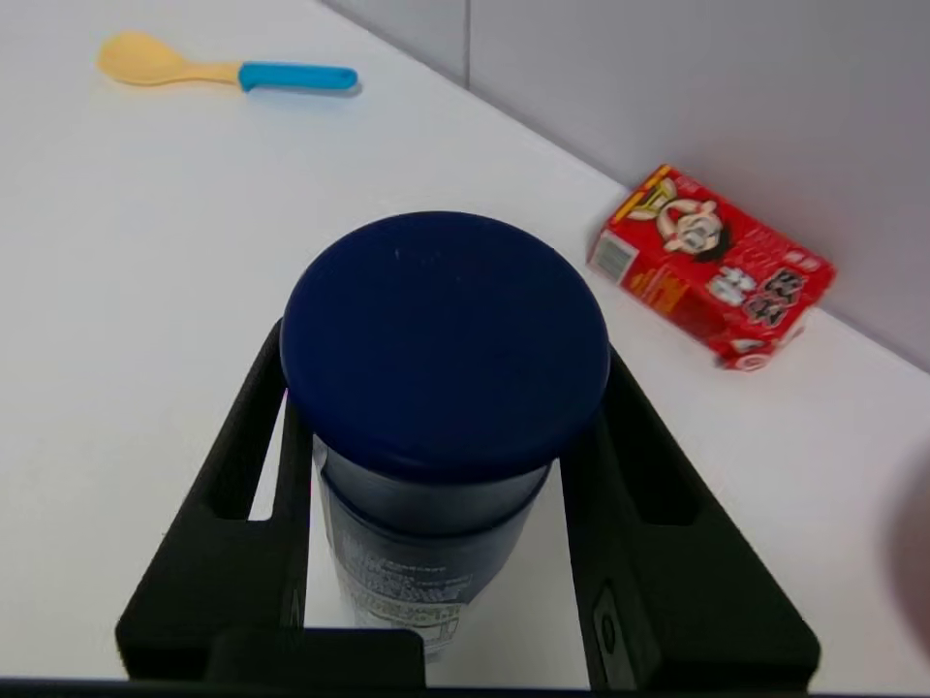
Hey, how wide's the small red carton? Use a full sentence.
Answer:
The small red carton is roughly 6.0 centimetres across.
Longest visible extent of the small red carton? Use a full sentence.
Answer:
End to end, the small red carton spans about 9.6 centimetres.
Does the small red carton or the navy cap sit farther from the camera? Use a full sentence.
Answer:
In this photo, of the small red carton and the navy cap, the more distant one is the small red carton.
